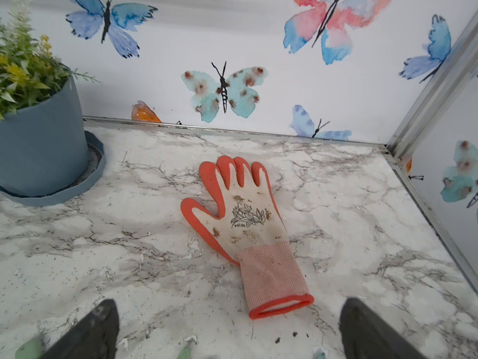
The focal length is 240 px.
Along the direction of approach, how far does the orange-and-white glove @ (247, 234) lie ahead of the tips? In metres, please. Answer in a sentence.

Along the tool axis, the orange-and-white glove @ (247, 234) sits beyond the tool tip by 0.168 m.

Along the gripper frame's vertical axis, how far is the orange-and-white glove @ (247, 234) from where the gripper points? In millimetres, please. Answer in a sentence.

In the end effector's frame, the vertical correction needed to align with the orange-and-white glove @ (247, 234) is 101 mm down.

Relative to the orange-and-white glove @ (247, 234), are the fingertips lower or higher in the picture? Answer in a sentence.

The fingertips are lower in the picture.

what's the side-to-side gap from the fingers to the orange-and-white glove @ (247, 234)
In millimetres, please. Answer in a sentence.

I need to move sideways to line up with the orange-and-white glove @ (247, 234), and the move is 27 mm to the right.

